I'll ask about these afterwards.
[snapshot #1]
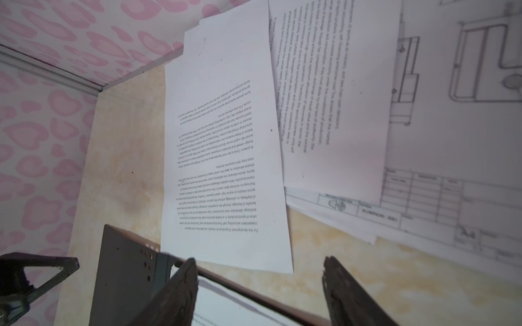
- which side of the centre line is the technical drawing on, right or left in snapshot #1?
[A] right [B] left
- A
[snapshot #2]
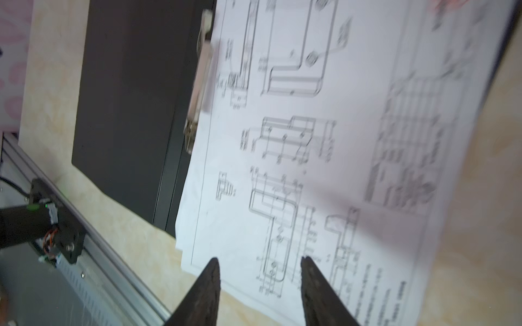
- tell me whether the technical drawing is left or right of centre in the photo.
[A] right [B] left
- A
